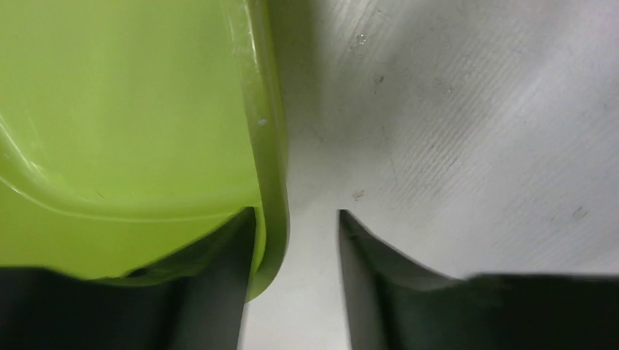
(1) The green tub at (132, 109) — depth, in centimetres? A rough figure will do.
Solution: 19 centimetres.
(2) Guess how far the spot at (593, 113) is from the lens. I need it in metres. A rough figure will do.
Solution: 0.15 metres.
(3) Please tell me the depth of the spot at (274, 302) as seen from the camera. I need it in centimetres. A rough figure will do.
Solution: 27 centimetres.
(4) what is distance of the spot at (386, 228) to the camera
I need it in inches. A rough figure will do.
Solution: 8 inches.
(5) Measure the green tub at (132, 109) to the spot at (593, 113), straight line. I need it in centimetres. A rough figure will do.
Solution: 25 centimetres.
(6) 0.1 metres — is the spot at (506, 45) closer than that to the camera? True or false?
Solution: False.
